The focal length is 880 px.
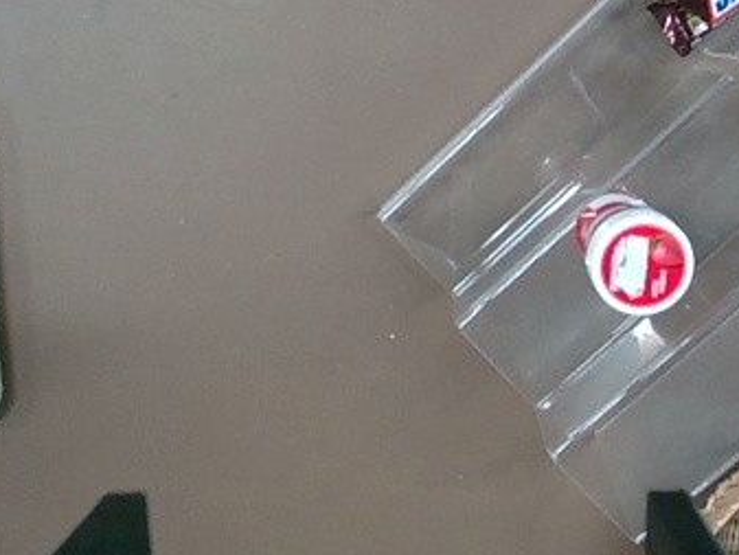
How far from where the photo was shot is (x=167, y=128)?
62.1 centimetres

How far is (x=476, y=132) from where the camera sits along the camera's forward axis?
0.591m

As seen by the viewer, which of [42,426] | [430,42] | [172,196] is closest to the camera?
[430,42]

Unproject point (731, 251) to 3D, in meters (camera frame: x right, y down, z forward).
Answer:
(0.253, -0.018, 0.589)

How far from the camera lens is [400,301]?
0.634 meters

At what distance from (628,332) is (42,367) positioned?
0.424 meters

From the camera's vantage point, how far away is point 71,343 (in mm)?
670

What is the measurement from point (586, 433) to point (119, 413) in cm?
35.1

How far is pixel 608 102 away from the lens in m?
0.578

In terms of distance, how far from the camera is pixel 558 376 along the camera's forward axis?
0.599 metres

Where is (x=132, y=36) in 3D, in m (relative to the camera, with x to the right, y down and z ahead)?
(-0.162, -0.167, 0.607)

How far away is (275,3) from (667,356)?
347 mm

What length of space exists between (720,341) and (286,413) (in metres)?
0.318

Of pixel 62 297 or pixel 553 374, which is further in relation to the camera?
pixel 62 297

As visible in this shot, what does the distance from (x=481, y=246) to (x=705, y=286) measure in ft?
0.515

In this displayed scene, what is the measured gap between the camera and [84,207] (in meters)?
0.644

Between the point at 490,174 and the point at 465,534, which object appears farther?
the point at 465,534

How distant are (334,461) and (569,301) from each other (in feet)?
0.710

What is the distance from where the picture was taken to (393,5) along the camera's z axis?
1.903 ft

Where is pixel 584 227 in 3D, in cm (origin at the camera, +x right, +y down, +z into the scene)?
(11.3, -2.6, 45.0)

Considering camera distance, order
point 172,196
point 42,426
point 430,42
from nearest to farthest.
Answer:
point 430,42
point 172,196
point 42,426

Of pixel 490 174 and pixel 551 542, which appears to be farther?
pixel 551 542

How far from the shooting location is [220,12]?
59.5 centimetres
